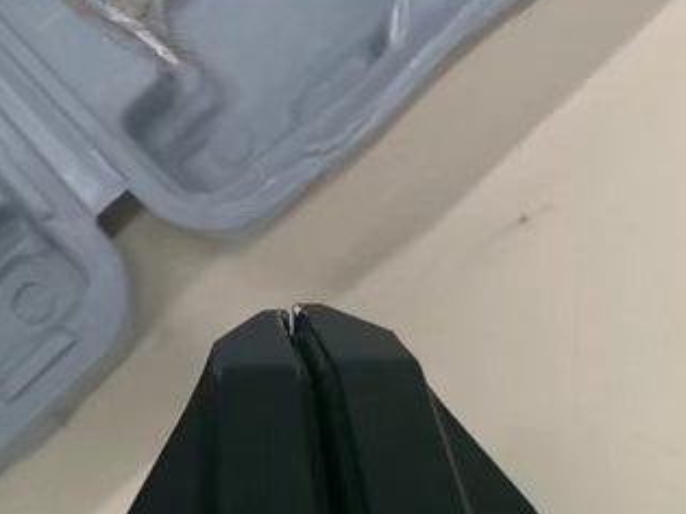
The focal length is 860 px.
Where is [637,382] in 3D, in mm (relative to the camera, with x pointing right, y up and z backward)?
(49, -21, -152)

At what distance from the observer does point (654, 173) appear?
16.1cm

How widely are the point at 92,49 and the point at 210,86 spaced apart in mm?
23

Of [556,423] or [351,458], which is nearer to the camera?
[351,458]

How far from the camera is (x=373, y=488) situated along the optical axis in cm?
6.5

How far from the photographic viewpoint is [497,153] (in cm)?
16.2

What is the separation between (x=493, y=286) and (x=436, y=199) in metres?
0.019

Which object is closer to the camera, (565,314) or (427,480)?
(427,480)

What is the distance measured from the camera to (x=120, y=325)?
13.4cm

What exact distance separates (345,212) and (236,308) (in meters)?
0.027

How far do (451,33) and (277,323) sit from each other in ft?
0.242

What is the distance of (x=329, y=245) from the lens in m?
0.157

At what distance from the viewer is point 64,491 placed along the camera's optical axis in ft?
0.477

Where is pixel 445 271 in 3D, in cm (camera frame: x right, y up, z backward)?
(1.8, -0.3, -15.7)

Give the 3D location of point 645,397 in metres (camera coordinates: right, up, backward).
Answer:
(0.050, -0.024, -0.151)

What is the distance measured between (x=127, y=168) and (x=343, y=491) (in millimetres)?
91

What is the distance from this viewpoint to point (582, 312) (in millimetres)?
155

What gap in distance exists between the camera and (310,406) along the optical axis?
7.4cm

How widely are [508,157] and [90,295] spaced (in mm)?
79

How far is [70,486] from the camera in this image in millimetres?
146

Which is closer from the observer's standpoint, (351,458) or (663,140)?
(351,458)
